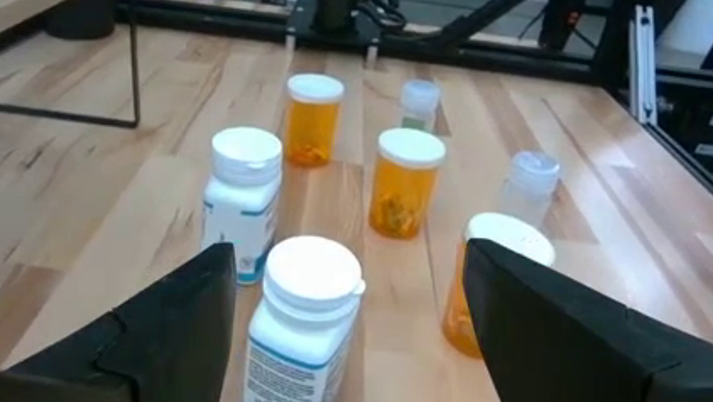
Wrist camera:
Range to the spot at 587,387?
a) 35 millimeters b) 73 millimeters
b
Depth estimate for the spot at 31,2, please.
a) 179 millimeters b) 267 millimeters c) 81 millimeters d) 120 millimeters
b
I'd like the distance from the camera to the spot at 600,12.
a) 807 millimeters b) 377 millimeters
a
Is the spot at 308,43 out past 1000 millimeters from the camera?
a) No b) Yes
a
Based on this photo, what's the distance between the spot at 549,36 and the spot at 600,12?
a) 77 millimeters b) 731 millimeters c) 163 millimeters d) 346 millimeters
a
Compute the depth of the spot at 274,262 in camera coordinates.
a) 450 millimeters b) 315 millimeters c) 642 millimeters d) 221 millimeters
d
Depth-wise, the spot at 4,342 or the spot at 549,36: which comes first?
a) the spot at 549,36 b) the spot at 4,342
b
